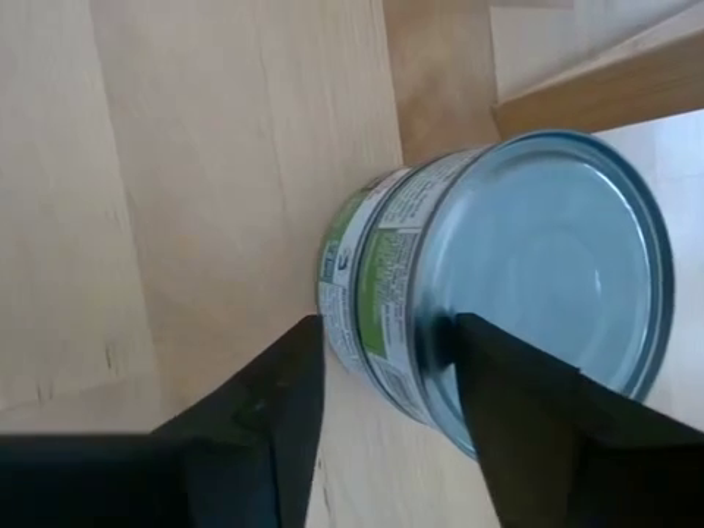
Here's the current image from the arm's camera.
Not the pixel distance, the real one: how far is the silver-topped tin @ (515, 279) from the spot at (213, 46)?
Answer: 0.116 m
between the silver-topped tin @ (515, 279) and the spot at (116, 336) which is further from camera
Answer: The spot at (116, 336)
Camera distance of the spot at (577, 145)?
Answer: 0.121 m
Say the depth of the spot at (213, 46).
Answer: 0.150 m
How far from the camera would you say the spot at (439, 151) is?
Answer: 0.186 m
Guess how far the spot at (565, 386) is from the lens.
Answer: 0.071 m
